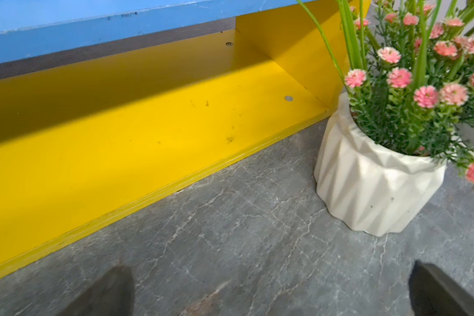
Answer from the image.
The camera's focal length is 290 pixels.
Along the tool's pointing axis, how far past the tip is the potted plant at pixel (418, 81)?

2.9 in.

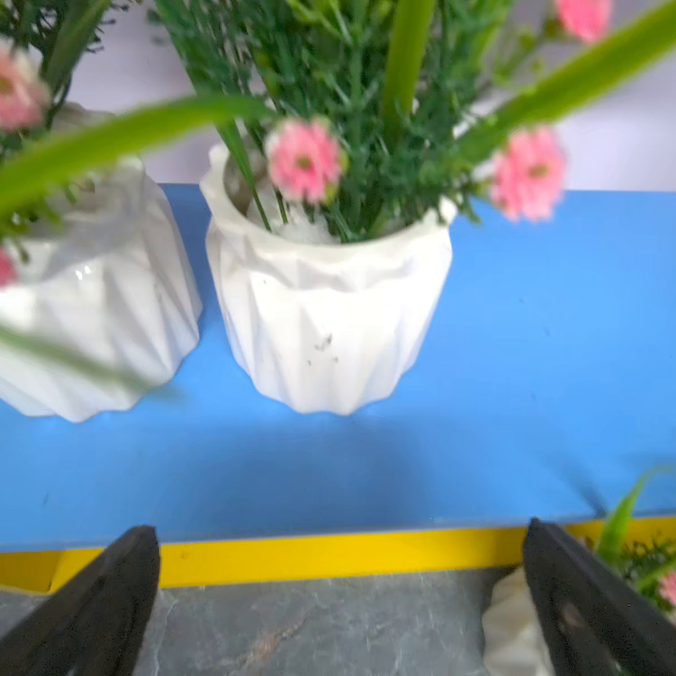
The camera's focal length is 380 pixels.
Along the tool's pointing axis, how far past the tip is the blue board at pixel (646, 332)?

4.5 in.

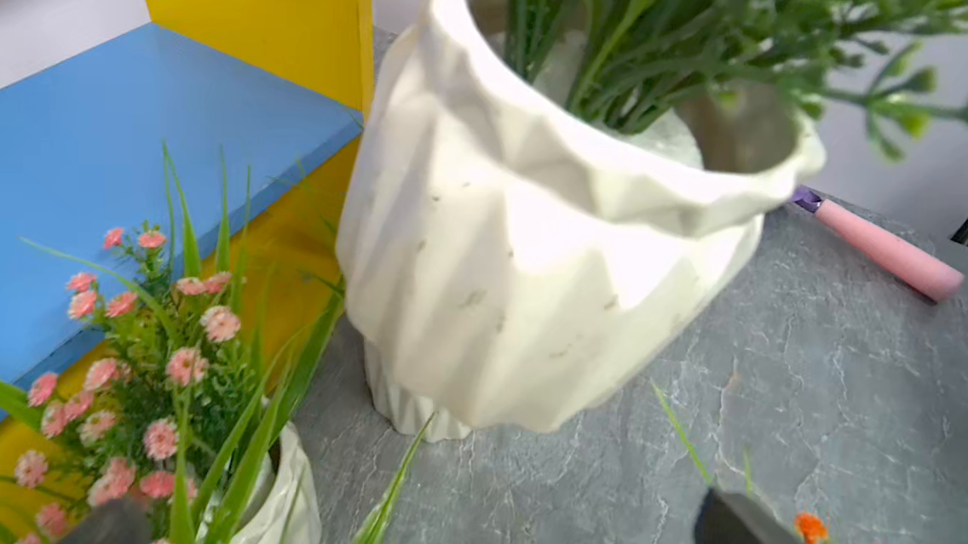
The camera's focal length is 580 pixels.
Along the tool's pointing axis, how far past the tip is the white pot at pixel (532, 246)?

1.1 in.

